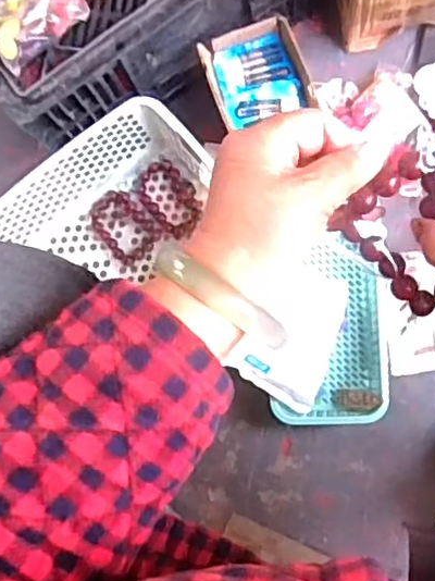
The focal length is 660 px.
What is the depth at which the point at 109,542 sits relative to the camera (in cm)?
29.1

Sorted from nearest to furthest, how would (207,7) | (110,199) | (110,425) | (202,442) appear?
(110,425) < (202,442) < (207,7) < (110,199)

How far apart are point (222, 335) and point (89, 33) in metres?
0.493

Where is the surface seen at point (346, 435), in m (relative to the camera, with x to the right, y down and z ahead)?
(0.152, 0.170, 0.758)

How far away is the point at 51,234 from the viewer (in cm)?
84.0

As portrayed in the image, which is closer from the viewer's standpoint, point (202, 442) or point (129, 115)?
point (202, 442)

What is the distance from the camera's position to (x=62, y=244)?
843 mm

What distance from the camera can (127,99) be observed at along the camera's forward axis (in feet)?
2.473

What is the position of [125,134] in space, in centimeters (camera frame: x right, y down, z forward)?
(-10.4, -18.0, 78.6)

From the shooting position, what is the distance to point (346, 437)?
2.489ft

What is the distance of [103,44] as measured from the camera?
672mm

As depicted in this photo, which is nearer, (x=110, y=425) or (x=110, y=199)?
(x=110, y=425)

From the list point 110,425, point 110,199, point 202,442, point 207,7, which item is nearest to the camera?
point 110,425

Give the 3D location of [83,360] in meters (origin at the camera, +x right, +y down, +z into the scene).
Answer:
(-0.057, 0.030, 0.288)

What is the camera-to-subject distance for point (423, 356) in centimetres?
72.2

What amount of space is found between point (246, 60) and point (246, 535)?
526 mm

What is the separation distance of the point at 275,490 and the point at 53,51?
0.527m

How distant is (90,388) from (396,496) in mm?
562

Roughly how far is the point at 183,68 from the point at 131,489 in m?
0.597

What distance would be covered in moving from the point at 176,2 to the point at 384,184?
425 mm

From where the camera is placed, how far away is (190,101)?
31.94 inches

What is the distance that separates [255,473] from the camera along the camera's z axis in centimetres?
77.1
